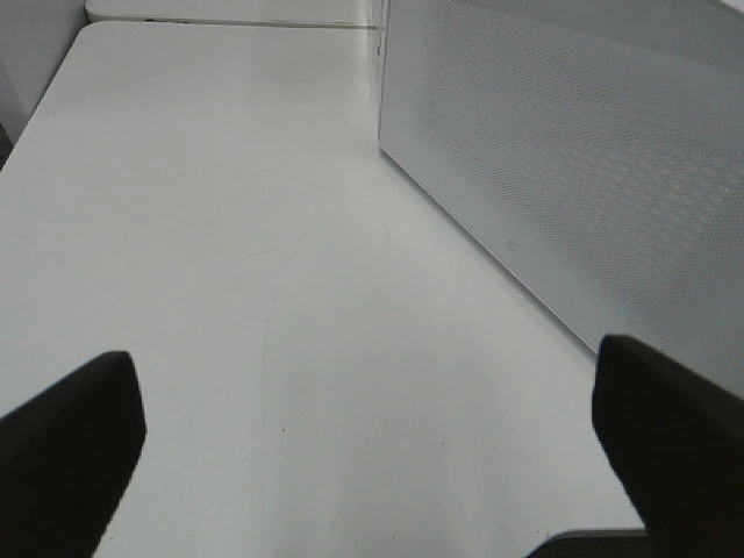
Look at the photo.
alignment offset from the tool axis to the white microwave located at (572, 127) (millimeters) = right by 122, then up by 22
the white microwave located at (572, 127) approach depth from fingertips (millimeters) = 240
